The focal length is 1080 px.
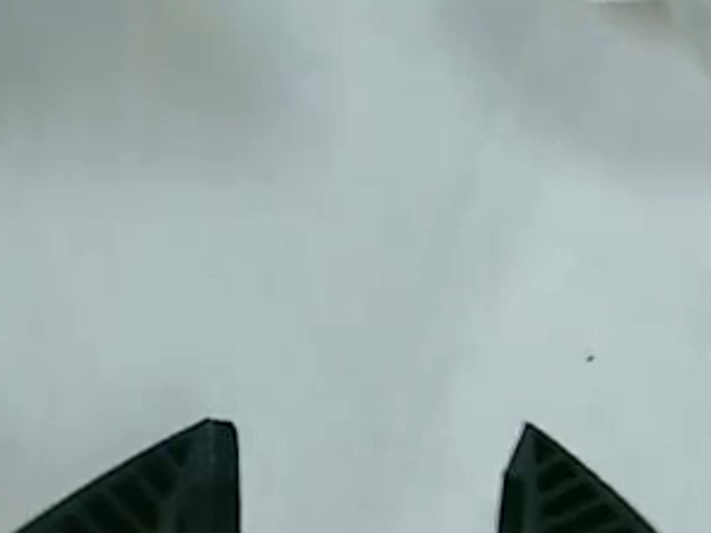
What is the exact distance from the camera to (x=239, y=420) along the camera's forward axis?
17.8cm

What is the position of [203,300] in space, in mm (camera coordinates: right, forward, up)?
(-24, 172, -5)

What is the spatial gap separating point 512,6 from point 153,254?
2.59 inches

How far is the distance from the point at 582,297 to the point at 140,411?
0.242ft

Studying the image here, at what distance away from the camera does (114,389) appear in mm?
175

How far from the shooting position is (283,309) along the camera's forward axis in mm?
173

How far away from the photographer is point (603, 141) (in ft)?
0.55

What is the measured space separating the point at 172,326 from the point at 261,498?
3.4 cm

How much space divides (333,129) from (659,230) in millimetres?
54

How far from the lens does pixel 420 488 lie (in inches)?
7.22

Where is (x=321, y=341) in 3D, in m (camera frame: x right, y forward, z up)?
(-0.005, 0.175, -0.012)

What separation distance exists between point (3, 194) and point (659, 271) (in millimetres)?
103

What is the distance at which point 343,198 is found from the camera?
0.553ft

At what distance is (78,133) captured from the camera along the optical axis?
0.534ft

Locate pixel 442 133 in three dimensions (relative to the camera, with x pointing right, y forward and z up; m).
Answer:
(0.013, 0.167, 0.020)

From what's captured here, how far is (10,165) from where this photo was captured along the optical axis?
0.16 meters

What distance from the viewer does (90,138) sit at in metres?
0.16
